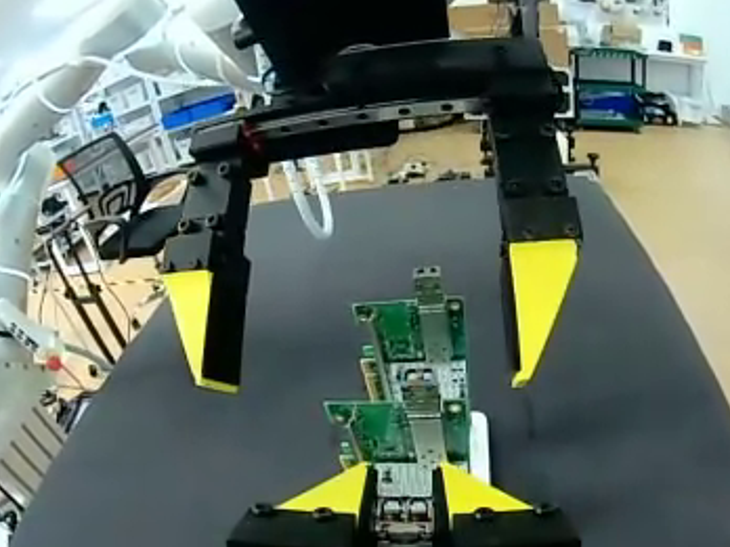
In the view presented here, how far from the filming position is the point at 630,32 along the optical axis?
10.113 feet

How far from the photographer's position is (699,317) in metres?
1.285

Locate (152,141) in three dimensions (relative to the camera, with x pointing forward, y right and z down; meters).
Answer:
(4.384, -2.385, -1.484)

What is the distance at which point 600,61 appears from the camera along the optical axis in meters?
3.263

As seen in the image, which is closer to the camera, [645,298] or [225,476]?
[225,476]

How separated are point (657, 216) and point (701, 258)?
0.425 meters

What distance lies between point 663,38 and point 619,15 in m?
0.488

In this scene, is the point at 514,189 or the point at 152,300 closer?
the point at 514,189

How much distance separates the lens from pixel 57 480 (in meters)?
0.363

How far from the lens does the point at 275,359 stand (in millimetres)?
464

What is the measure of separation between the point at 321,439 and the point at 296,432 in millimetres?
26

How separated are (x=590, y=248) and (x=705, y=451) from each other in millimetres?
318

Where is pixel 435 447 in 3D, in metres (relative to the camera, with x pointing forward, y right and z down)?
(0.189, 0.031, 0.079)

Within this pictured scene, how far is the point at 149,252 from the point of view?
1686 millimetres

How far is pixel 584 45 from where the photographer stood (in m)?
3.312

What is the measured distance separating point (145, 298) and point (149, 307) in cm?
13.0

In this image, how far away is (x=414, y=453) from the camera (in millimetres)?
199

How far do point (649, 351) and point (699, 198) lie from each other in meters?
2.384

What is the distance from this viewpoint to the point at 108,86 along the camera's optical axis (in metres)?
4.241

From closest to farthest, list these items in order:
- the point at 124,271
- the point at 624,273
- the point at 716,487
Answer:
the point at 716,487 → the point at 624,273 → the point at 124,271

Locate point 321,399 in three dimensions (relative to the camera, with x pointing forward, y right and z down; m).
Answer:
(0.401, -0.042, 0.116)

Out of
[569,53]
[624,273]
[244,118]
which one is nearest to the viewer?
[244,118]
